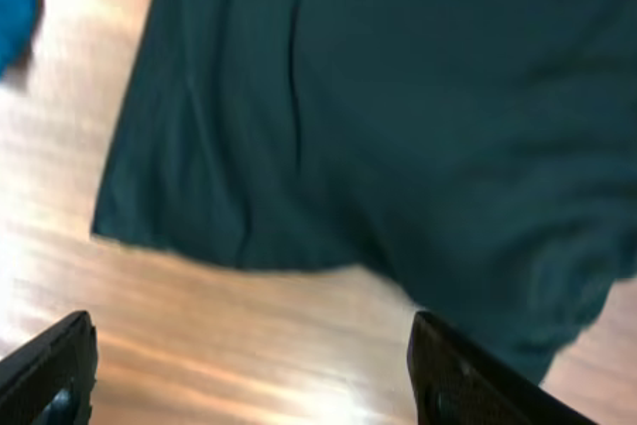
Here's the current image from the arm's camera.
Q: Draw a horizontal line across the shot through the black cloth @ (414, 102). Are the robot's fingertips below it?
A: yes
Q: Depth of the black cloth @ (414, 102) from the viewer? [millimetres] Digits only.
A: 353
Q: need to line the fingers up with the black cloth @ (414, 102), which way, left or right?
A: right
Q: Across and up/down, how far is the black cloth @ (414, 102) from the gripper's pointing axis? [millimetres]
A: 122 right, then 35 down
